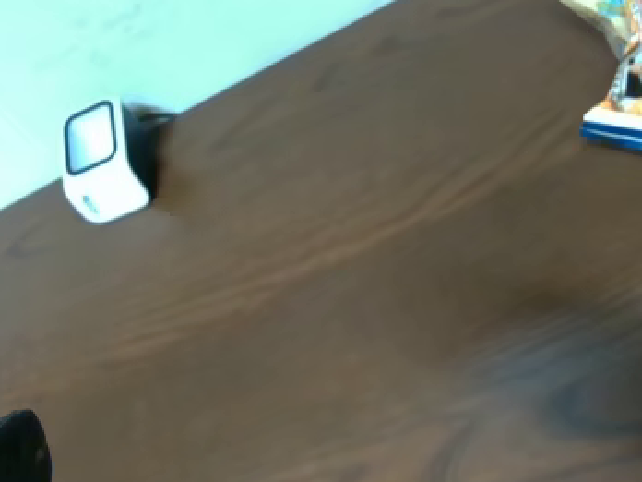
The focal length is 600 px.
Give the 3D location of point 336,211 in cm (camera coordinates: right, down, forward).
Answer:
(1.6, -2.8, 56.9)

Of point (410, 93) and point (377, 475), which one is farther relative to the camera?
point (410, 93)

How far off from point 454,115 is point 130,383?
0.40 meters

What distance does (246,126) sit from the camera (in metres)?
0.71

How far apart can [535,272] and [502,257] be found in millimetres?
30

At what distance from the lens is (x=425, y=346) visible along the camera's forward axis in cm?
45.0

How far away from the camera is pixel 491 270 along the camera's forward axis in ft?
1.52

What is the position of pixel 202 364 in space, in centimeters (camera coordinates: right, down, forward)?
(-10.4, 10.9, 53.3)

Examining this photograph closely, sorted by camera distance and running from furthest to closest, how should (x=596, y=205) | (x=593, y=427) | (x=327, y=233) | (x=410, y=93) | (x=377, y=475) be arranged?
(x=410, y=93) → (x=327, y=233) → (x=596, y=205) → (x=377, y=475) → (x=593, y=427)

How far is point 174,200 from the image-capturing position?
688 millimetres

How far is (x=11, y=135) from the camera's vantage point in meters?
0.77

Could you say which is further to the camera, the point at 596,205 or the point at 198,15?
the point at 198,15

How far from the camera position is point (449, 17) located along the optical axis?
0.67m

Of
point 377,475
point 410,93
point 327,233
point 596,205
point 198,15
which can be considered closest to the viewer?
point 377,475

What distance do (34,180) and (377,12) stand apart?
503 millimetres

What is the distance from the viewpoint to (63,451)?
0.54 m

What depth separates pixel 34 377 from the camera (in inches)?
24.24

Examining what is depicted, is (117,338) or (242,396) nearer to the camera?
(242,396)

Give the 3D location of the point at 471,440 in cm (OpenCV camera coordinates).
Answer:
(10.1, 13.4, 39.6)

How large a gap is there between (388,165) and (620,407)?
299 mm

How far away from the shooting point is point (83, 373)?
589mm

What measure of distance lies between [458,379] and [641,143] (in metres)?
0.21

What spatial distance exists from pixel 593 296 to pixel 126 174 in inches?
19.09
